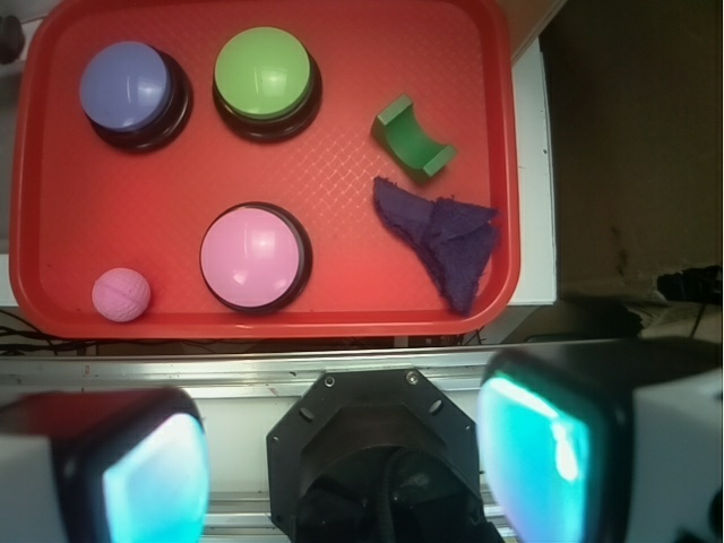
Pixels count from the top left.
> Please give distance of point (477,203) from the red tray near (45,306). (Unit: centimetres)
Around 36.5 centimetres, point to point.
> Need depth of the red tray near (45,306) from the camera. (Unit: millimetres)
The camera is 288 millimetres from the red tray near (45,306).
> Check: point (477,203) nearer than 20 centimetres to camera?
No
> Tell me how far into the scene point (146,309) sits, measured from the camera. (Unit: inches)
It's roughly 11.7 inches from the lens.
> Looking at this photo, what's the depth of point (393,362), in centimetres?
Close to 29.1 centimetres.
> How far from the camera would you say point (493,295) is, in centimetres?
Close to 29.7 centimetres.
